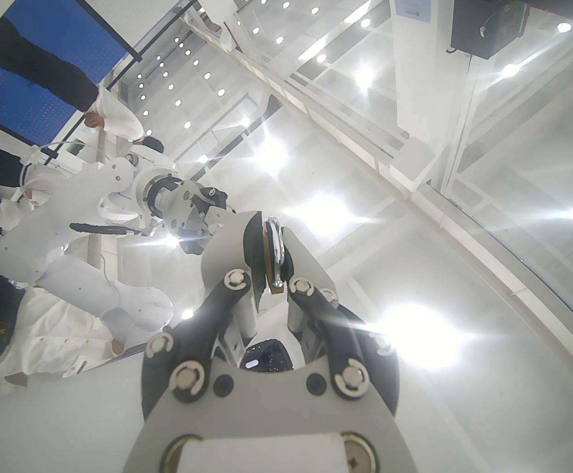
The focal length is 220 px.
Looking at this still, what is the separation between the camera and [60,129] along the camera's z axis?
211.1cm

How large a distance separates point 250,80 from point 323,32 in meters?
3.379

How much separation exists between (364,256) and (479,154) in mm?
3966

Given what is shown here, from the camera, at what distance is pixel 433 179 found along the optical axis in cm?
558.2

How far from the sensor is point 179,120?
948.0 centimetres

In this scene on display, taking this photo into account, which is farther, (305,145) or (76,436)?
(305,145)

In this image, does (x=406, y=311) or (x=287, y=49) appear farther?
(x=287, y=49)

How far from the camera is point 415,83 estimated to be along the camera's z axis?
3.526m

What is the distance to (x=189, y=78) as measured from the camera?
32.917ft

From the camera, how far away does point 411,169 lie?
4.863m

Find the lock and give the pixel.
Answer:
[272, 256]

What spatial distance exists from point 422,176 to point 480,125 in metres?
2.415

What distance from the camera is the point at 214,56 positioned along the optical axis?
10038 mm

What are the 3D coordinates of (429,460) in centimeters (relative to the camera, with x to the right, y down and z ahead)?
(282.8, 440.8, 398.2)

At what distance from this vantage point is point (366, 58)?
23.367ft

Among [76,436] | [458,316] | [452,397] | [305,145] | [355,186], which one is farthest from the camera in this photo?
[305,145]

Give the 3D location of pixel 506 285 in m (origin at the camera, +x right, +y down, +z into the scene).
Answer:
(4.881, 1.089, 4.711)

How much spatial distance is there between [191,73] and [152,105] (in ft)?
8.135
